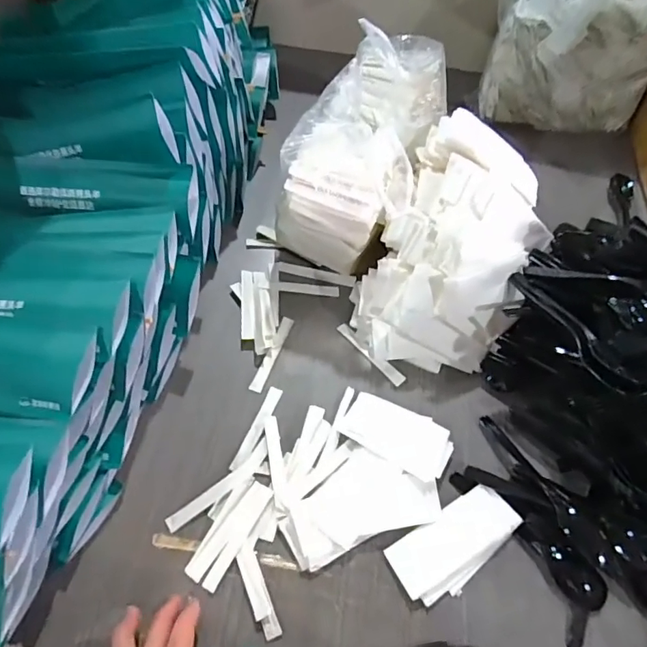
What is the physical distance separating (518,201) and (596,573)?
0.364 metres

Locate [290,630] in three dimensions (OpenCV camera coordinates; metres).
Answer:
(-0.027, 0.246, 0.399)

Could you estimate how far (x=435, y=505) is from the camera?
445 millimetres

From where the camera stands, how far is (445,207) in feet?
1.648

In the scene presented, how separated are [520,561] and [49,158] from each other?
593mm

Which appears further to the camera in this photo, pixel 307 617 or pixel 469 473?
pixel 469 473

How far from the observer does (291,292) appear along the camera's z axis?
56.1 cm

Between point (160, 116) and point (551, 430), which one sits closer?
point (160, 116)

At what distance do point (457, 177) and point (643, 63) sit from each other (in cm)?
40.8

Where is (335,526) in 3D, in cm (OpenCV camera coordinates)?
(1.1, 17.8, 43.5)

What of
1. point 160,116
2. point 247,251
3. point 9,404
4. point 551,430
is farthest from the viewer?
point 247,251

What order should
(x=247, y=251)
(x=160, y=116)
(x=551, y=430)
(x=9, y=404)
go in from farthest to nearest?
(x=247, y=251) → (x=551, y=430) → (x=160, y=116) → (x=9, y=404)

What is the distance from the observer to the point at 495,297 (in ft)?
1.606

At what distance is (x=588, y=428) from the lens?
1.535ft

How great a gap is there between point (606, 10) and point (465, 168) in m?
0.347

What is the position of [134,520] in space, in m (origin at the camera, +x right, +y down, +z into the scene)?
(-0.165, 0.171, 0.434)

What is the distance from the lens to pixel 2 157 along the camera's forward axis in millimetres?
512

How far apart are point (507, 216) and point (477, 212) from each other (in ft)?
0.137

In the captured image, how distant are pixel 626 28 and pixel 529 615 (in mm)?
718

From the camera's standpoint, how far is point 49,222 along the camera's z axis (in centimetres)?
48.9

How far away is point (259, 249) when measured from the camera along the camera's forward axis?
0.591 metres

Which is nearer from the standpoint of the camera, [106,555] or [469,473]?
[106,555]

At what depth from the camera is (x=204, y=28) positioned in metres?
0.492
